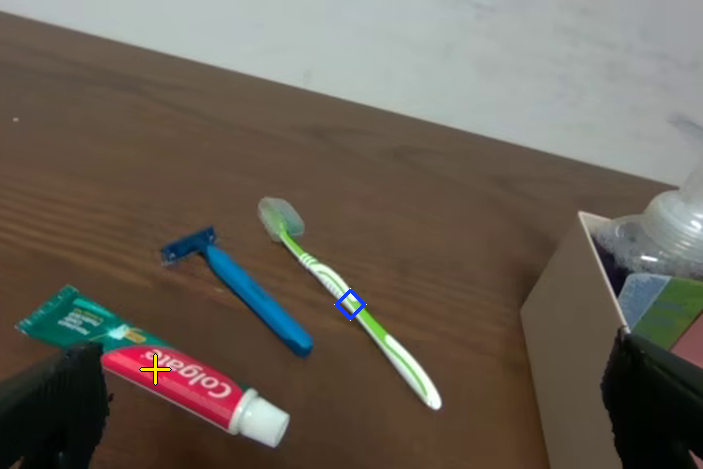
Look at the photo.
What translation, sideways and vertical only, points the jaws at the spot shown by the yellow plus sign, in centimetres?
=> left by 9.3 centimetres; down by 12.3 centimetres
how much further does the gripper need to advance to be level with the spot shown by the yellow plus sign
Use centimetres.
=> 11.7 centimetres
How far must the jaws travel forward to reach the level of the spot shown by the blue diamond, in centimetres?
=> 19.6 centimetres
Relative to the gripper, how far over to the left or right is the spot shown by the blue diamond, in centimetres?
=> right by 0.3 centimetres
